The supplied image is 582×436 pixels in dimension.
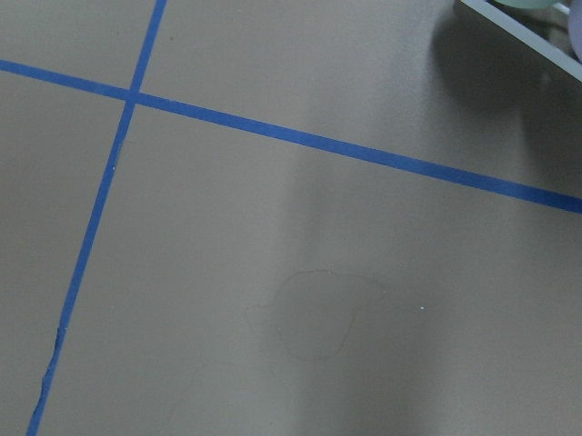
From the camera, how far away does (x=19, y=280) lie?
0.377 meters

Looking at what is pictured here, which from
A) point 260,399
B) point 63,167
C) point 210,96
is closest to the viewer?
point 260,399

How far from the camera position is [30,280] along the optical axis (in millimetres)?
374

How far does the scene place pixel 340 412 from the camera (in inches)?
12.10

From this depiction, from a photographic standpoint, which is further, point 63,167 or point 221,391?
point 63,167

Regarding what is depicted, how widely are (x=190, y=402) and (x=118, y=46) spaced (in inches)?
12.17

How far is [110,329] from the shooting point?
0.353m

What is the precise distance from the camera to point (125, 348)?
1.146 feet

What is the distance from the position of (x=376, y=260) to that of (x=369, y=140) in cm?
9.0

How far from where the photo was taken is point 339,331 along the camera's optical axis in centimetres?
31.1

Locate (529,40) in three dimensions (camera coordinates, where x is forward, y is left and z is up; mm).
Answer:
(286, -163, 121)

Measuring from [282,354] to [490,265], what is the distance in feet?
0.539

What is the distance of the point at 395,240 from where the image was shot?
1.006 feet

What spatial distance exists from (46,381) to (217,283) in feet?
0.595

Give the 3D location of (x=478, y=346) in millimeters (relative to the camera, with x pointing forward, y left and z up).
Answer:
(289, -130, -90)

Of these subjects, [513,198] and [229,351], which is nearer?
[513,198]

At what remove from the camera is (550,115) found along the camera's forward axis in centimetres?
28.8

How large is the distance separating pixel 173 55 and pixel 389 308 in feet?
0.891

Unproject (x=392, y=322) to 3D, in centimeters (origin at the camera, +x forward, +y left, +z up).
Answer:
(30.3, -7.3, -7.6)

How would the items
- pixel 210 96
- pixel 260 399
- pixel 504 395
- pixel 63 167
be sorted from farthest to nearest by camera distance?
pixel 63 167 → pixel 210 96 → pixel 260 399 → pixel 504 395

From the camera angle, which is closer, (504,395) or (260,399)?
(504,395)

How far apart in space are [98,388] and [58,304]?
8.0cm

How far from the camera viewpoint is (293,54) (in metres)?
0.333
